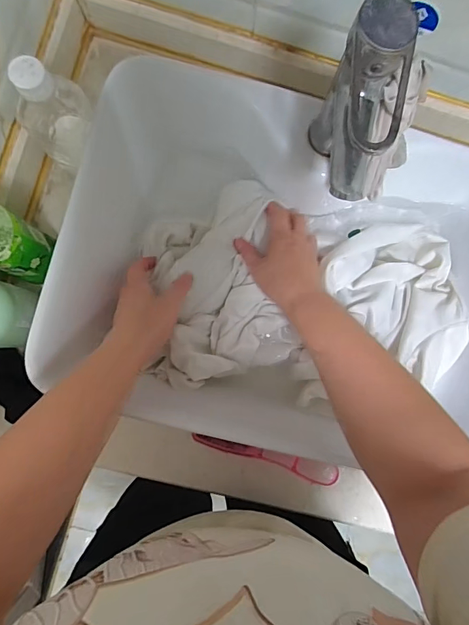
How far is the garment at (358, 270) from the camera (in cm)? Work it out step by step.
Edges: (154, 276), (467, 316)
Actual size: about 37.7 cm
Size in the image = sqrt((467 - 154)^2 + (316 - 276)^2) = 316 px
Focal length: about 410 px
Distance = focal length * actual size / size in the image = 410 * 37.7 / 316 = 48.9 cm
